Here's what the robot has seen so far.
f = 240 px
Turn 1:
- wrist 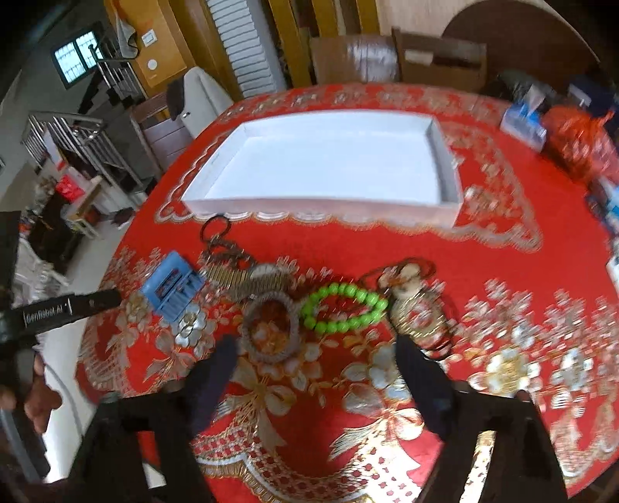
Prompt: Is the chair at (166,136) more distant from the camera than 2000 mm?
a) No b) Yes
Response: a

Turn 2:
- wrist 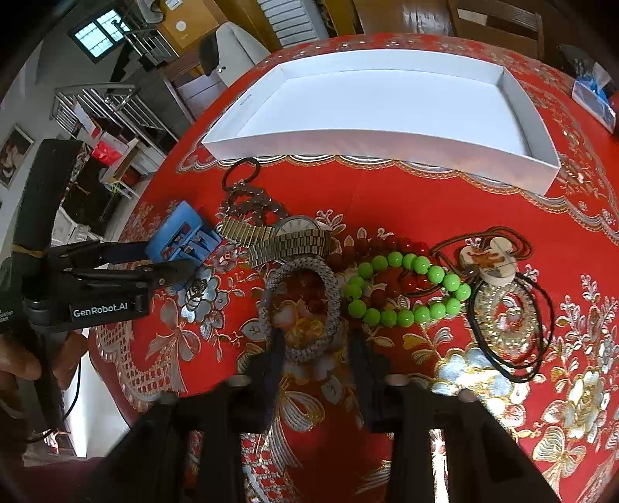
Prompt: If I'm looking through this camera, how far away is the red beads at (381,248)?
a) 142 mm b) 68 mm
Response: a

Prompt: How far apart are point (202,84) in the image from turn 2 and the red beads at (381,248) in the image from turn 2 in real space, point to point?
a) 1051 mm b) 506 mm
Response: a

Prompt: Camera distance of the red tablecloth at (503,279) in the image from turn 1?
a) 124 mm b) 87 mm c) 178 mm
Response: c

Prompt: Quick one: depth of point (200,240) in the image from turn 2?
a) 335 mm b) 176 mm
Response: b

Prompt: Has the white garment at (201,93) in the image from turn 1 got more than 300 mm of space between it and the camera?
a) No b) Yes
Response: b

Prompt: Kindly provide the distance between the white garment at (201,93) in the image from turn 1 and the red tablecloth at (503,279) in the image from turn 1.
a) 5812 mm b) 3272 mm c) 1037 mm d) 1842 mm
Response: c

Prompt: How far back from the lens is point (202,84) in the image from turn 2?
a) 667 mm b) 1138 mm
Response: a

